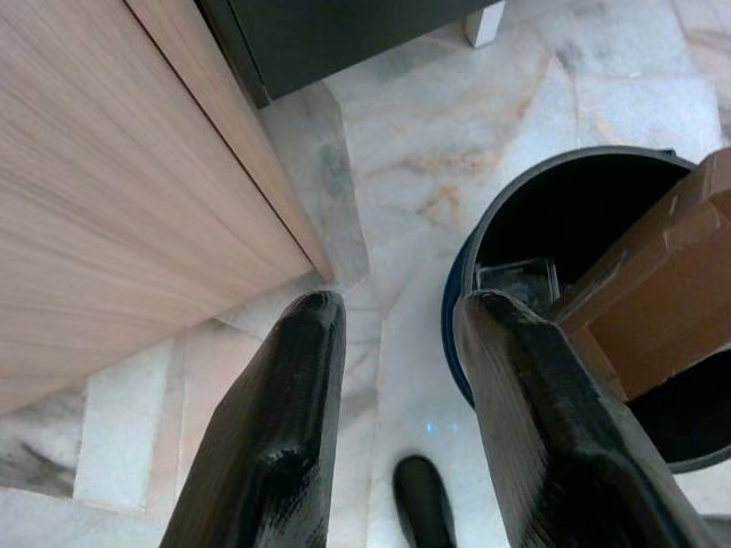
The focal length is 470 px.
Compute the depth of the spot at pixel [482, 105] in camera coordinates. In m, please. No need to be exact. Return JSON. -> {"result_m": 0.76}
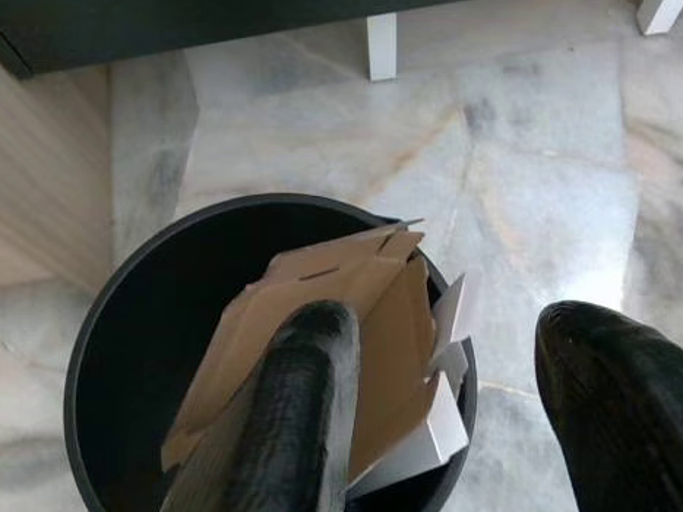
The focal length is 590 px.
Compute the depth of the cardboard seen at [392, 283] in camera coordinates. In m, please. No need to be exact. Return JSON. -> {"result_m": 0.42}
